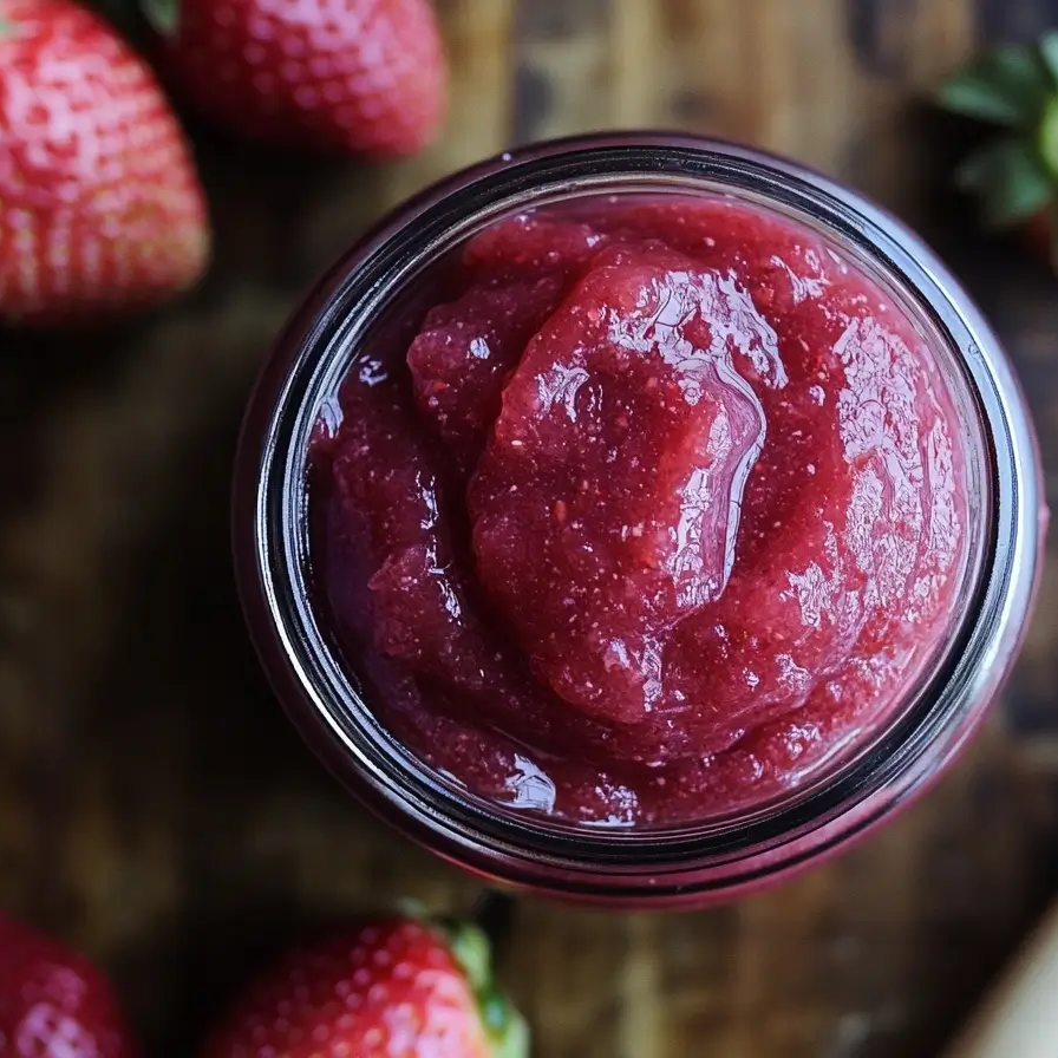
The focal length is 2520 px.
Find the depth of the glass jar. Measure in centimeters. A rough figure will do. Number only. 25
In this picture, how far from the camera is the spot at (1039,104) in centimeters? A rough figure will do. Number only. 30
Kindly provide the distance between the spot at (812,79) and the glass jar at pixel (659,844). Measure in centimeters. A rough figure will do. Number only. 10
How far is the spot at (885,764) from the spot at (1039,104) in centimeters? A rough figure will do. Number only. 9
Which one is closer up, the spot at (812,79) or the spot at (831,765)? spot at (831,765)
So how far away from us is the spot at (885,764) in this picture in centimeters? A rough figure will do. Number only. 25
